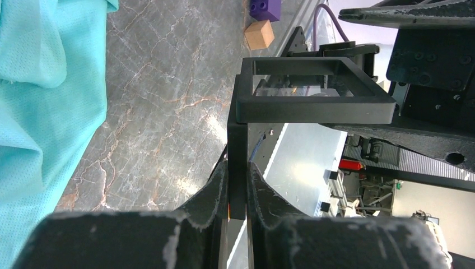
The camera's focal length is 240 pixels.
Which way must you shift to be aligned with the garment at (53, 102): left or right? left
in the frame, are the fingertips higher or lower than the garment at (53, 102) lower
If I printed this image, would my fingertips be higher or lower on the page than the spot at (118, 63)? lower
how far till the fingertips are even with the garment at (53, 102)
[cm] ~4.3 cm
